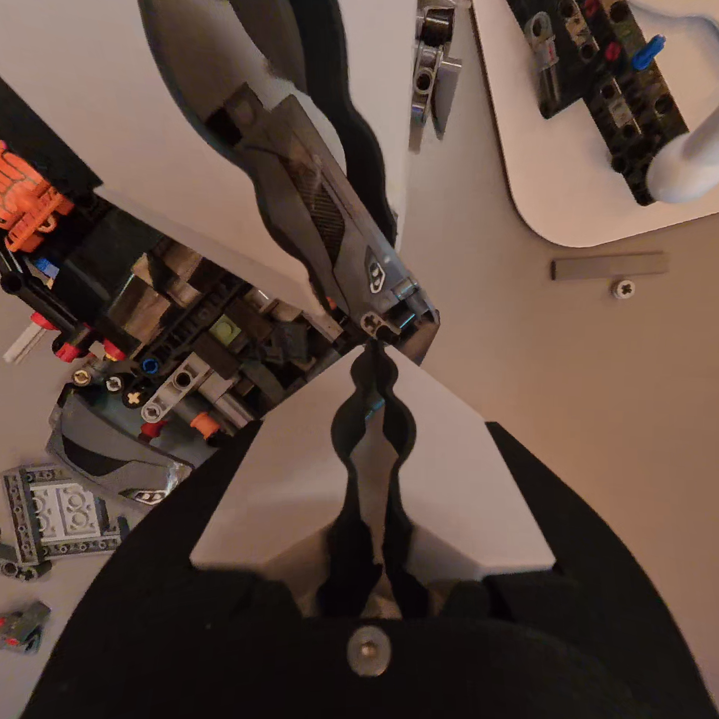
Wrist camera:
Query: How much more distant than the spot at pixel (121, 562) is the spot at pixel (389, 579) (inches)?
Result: 4.1 in
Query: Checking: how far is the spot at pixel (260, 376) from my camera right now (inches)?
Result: 5.4 in
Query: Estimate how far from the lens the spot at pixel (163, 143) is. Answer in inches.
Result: 2.8 in
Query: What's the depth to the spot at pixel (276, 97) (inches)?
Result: 6.2 in
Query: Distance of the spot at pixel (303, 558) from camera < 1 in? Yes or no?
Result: No
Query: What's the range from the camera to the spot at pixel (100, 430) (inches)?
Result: 5.2 in
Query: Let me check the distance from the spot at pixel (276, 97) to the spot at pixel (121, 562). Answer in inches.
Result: 6.5 in
